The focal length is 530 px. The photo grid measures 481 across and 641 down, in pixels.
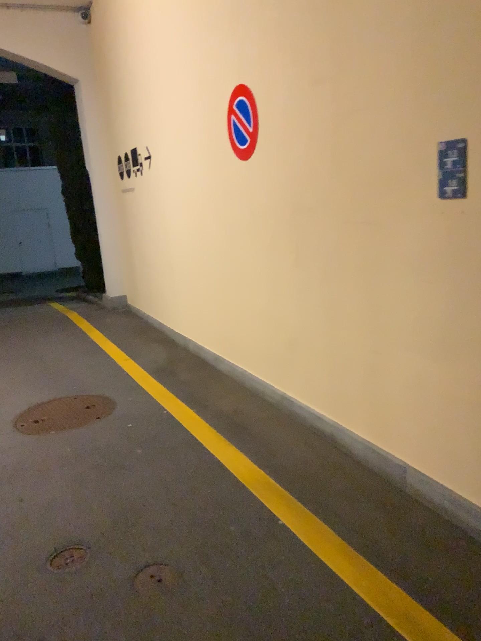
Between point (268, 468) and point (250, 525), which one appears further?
point (268, 468)

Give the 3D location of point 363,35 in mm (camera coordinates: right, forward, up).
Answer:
(572, 2441, 1286)

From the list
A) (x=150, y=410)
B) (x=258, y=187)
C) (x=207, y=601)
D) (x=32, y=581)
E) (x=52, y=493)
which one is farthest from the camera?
(x=150, y=410)

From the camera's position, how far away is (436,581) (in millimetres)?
2059

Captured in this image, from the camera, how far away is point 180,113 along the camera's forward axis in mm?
4805

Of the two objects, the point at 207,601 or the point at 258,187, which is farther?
the point at 258,187

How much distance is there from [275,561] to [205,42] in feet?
12.0

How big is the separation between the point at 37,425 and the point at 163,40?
3647 millimetres

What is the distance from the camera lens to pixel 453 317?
2.25 metres

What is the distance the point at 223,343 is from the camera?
15.5 ft

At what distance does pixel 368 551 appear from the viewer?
89.0 inches

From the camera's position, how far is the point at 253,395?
418 centimetres

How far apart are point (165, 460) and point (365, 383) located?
1.30 meters

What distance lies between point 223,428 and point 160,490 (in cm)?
83

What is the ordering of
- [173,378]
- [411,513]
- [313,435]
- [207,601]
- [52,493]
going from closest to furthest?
[207,601] → [411,513] → [52,493] → [313,435] → [173,378]

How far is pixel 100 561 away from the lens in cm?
235

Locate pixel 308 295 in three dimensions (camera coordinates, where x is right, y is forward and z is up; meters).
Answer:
(0.43, 3.30, 0.11)

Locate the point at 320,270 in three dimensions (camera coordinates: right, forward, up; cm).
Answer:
(48, 312, 25)

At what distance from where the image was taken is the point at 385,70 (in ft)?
7.70

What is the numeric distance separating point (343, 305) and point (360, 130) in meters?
0.94

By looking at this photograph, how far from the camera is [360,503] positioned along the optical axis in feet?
8.50

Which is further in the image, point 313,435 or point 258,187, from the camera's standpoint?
point 258,187

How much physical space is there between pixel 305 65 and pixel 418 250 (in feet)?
4.18
